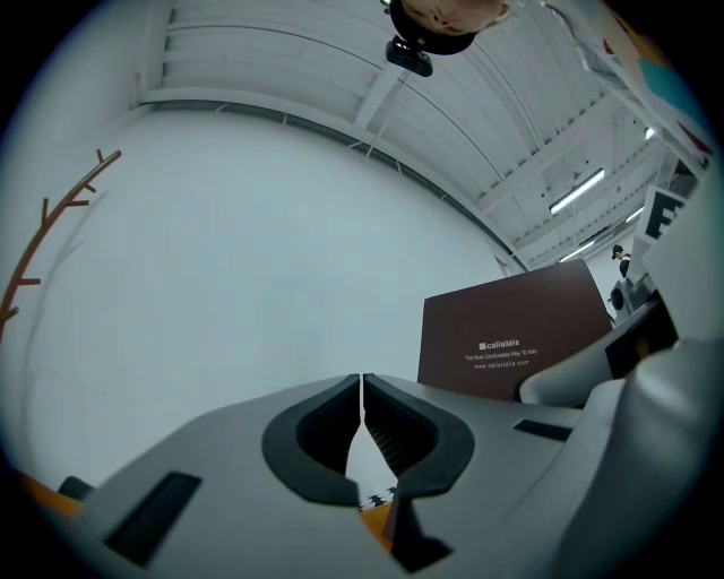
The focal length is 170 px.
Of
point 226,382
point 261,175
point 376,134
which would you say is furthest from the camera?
point 376,134

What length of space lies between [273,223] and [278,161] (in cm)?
46.2

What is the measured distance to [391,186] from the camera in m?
1.181

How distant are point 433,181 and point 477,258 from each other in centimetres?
89.6

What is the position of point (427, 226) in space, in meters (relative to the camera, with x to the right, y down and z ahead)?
(0.483, -0.467, 1.163)

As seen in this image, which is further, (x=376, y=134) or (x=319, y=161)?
(x=376, y=134)

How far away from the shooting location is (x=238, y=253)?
44.9 cm

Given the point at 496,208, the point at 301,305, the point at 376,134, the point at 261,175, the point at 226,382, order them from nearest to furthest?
the point at 226,382, the point at 301,305, the point at 261,175, the point at 376,134, the point at 496,208

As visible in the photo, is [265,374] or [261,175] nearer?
[265,374]

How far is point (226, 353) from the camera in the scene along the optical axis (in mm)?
340

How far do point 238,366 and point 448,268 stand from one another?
46.77 inches

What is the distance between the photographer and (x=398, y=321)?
0.658 meters

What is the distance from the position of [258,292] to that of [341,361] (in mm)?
311

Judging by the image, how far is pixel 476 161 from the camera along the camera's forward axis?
140.1cm

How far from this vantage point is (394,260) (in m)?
0.799

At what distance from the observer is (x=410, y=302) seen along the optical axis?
2.414ft

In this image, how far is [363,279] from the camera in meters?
0.655

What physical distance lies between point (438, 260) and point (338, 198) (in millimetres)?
704

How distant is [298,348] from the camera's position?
17.23 inches

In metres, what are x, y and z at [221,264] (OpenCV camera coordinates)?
(-0.402, -0.076, 0.410)

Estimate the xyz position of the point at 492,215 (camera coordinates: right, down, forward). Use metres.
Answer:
(2.041, -1.165, 2.143)

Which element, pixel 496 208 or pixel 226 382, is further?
pixel 496 208

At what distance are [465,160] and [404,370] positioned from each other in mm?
2118
